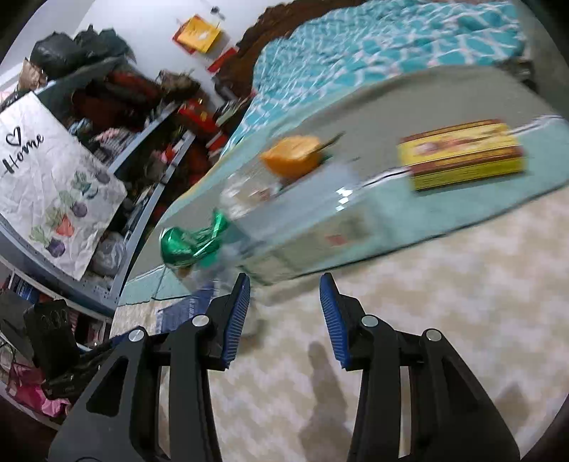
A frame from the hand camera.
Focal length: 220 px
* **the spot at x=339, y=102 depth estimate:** 34.6 centimeters.
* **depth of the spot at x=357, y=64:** 41.9 centimeters.
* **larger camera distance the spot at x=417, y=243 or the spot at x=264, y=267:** The spot at x=264, y=267.
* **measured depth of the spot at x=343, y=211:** 14.5 centimeters.
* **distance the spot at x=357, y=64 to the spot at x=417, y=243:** 51.9 centimeters.
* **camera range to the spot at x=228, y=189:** 25.0 centimeters.
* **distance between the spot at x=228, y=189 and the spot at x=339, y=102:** 26.7 centimeters.
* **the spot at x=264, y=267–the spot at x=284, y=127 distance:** 36.0 centimeters.
